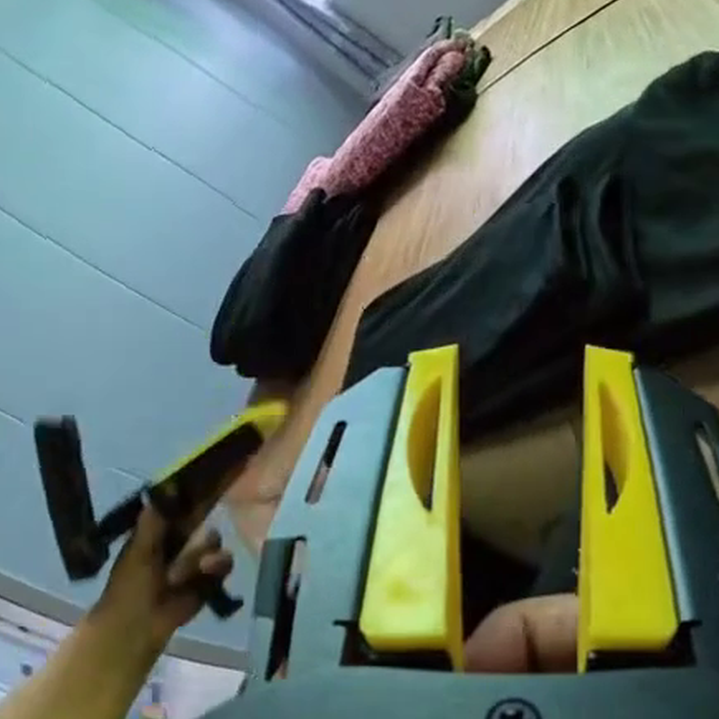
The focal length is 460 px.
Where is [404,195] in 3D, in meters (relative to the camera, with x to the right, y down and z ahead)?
(0.073, -0.315, 0.867)

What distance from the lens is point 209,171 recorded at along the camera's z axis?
1.888 metres

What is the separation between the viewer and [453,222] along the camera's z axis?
1.959 feet

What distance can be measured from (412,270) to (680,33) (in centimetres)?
45.9

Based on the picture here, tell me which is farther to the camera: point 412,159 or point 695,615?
point 412,159

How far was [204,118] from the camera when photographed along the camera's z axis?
1929 millimetres

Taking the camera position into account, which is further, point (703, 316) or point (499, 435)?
point (499, 435)

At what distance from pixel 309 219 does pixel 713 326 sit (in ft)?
2.690

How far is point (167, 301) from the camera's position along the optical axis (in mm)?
1661

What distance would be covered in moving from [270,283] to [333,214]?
0.214 metres

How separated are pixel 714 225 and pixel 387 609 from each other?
0.818 ft

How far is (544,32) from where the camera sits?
2.386ft

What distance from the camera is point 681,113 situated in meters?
0.240

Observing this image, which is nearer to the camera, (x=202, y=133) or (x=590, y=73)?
(x=590, y=73)

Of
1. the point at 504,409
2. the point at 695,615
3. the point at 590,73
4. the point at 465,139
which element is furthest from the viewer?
the point at 465,139

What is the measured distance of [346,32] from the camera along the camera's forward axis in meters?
2.169

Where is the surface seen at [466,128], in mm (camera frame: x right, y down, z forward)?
(170, -423, 769)

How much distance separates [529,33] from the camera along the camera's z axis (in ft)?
2.643

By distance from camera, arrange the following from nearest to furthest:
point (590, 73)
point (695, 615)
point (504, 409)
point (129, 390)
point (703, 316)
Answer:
point (695, 615) → point (703, 316) → point (504, 409) → point (590, 73) → point (129, 390)

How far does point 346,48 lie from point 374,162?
5.954 ft

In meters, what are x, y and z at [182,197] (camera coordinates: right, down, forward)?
(-0.737, -0.626, 1.795)

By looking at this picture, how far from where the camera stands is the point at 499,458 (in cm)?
31.5
